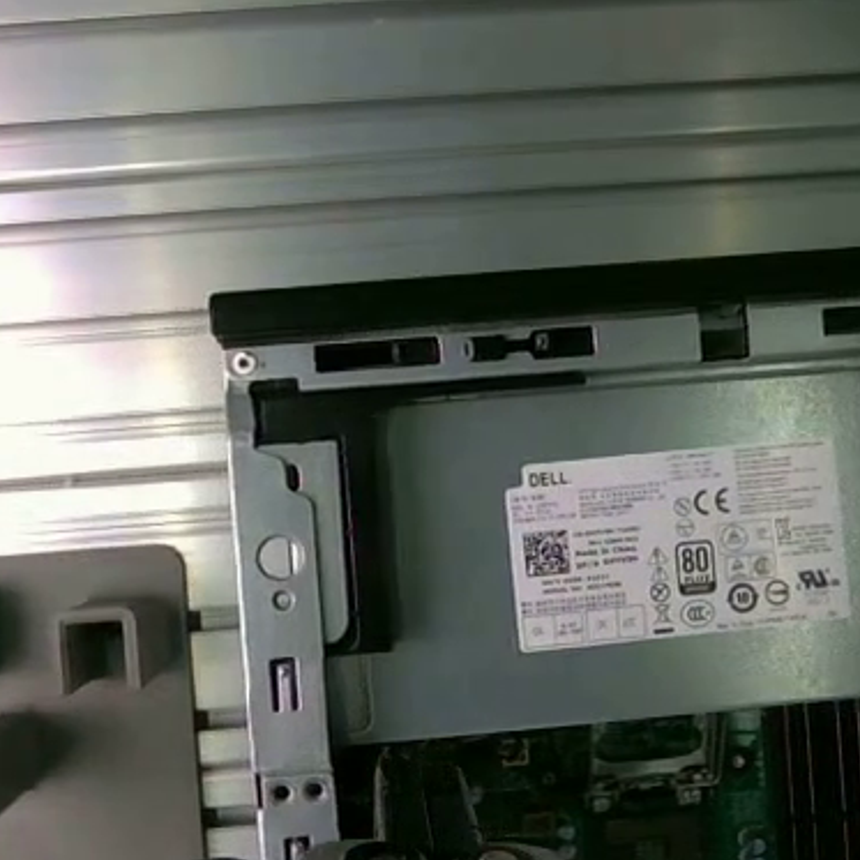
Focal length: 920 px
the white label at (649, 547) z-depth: 8.2 inches.
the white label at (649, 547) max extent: 3.0 inches.
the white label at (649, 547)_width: 1.7 inches.
